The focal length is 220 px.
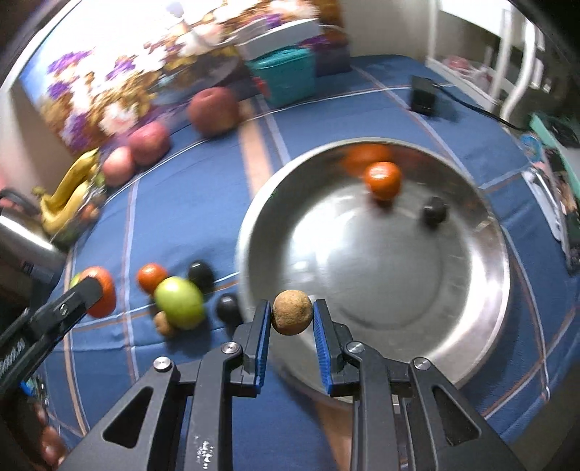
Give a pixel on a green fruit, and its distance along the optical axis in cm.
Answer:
(179, 302), 16.8 cm

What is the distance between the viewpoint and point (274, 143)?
0.256 m

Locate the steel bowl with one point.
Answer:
[500, 275]

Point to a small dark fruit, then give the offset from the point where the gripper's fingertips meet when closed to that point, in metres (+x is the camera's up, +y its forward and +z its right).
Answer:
(433, 213), offset (0.068, 0.038, 0.129)

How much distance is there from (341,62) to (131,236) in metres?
0.458

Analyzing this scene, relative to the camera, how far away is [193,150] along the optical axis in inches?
11.49

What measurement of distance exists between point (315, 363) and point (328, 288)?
0.208ft

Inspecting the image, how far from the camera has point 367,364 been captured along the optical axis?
0.225 feet

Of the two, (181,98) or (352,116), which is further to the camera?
(181,98)

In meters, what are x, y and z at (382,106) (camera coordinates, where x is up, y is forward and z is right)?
(0.207, 0.254, 0.136)

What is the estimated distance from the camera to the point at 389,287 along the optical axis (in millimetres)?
171

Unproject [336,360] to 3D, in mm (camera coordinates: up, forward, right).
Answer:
(-42, 75, 18)

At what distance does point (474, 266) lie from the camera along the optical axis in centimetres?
15.1

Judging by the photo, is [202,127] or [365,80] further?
[365,80]

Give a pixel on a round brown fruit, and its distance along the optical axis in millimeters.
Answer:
[292, 317], 114 millimeters

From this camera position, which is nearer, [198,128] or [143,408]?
[143,408]

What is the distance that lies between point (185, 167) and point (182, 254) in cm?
13.9

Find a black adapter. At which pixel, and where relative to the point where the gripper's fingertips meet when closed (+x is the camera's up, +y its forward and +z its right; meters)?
(422, 96), offset (0.246, 0.081, 0.182)

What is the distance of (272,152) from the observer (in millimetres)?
250

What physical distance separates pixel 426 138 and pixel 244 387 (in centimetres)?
30.9

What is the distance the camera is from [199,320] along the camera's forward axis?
0.175 m

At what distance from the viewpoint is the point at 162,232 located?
24.4 cm
